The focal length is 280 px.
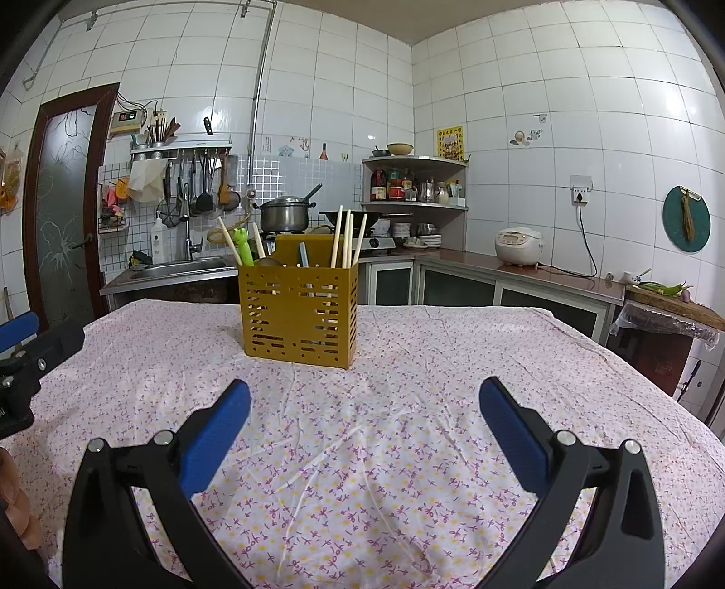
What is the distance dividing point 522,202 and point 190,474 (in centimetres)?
184.6

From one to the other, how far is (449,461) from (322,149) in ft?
6.089

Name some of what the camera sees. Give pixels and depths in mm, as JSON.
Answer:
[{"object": "yellow slotted utensil holder", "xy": [299, 312], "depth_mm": 341}, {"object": "tablecloth", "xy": [408, 431], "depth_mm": 236}, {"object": "green frog-topped utensil", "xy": [244, 246], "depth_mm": 325}]

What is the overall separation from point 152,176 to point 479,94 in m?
2.103

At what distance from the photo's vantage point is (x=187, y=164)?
114.7cm

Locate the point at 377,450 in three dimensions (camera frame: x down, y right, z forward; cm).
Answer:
(13.0, 1.2, 21.4)

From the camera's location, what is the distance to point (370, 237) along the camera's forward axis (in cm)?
145.7

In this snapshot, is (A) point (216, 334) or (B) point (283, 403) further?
(A) point (216, 334)

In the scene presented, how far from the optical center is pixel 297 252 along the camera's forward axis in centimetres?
39.9

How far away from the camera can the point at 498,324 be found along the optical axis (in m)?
0.485

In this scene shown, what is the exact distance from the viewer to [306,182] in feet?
5.383

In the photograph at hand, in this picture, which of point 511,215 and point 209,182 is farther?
point 511,215

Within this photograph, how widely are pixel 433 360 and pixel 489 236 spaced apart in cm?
159.2

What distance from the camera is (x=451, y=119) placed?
1.716 metres

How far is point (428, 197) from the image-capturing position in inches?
68.69

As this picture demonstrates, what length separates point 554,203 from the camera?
1.273 m

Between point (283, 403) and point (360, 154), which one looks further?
point (360, 154)

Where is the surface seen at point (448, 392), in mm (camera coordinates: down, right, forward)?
(109, 98, 298)
